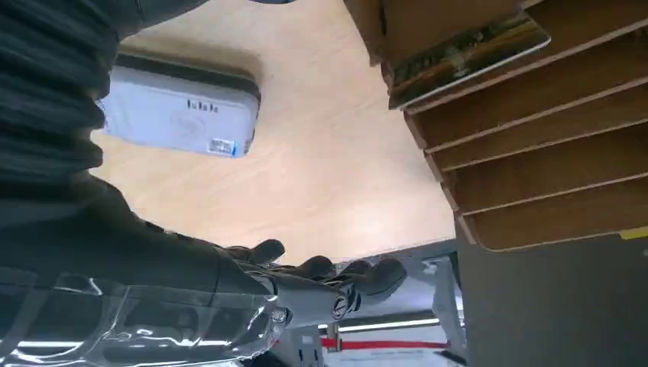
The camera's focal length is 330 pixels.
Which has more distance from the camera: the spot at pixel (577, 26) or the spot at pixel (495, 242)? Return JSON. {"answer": "spot at pixel (495, 242)"}
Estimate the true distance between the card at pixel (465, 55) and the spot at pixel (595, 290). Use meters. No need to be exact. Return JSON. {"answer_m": 0.27}
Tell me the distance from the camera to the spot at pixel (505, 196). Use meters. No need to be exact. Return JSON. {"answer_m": 0.19}
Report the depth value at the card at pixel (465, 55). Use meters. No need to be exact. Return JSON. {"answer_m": 0.12}
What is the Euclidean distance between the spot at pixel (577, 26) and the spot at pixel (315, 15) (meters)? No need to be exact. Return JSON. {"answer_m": 0.15}
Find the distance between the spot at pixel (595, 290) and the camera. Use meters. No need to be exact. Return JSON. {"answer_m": 0.28}
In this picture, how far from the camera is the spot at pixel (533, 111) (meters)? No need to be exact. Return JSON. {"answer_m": 0.15}
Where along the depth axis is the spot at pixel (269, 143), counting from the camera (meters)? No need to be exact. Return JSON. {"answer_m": 0.34}
